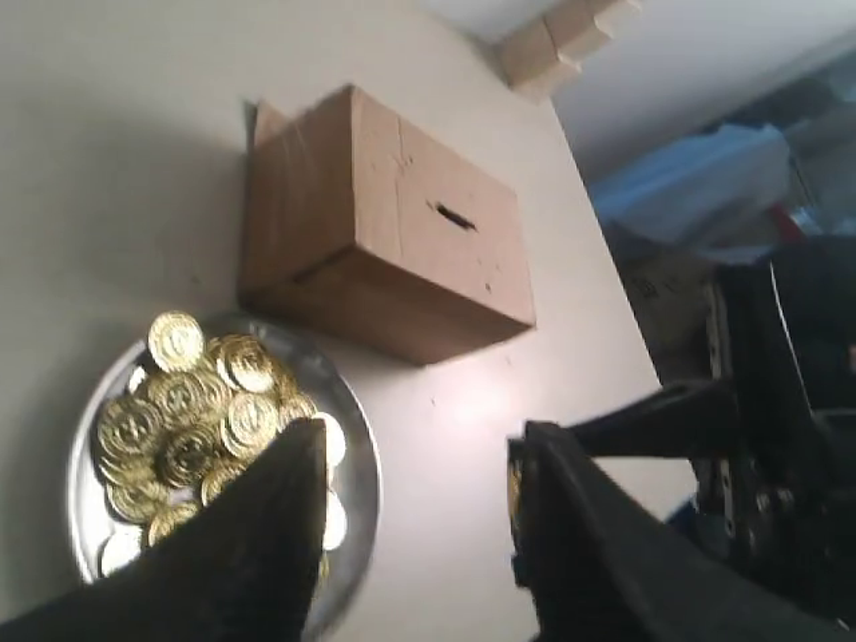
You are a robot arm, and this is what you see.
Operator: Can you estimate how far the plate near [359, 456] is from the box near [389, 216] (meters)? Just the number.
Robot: 0.16
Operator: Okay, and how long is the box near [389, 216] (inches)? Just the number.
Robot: 9
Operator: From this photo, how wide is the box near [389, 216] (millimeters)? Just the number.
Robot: 158
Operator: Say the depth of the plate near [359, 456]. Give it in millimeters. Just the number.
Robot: 441
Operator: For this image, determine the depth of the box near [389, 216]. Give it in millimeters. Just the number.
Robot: 402
